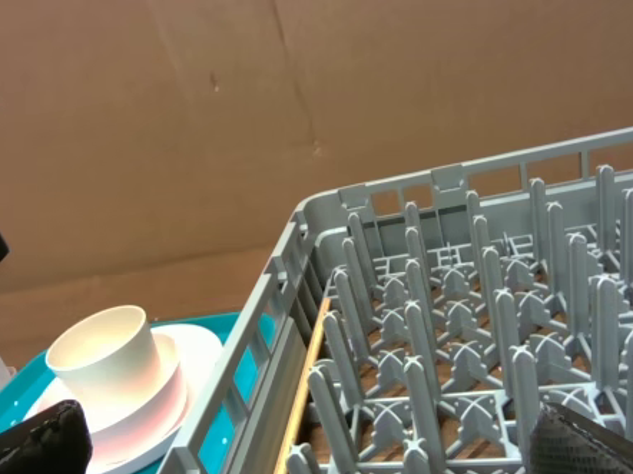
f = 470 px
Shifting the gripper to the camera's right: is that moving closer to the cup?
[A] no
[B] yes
[A] no
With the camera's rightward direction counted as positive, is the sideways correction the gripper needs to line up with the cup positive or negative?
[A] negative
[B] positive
[A] negative
